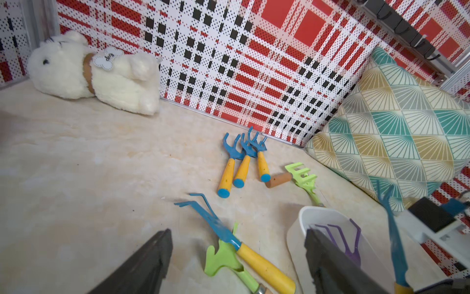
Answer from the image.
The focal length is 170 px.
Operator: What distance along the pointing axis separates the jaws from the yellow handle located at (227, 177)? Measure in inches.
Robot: 8.9
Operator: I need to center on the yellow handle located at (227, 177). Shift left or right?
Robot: left
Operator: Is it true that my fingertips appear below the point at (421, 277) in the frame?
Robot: no
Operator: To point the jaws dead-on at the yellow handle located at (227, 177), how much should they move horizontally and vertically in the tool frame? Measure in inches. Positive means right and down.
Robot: (-0.8, 5.1)
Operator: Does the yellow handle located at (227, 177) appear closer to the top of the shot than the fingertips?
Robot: yes
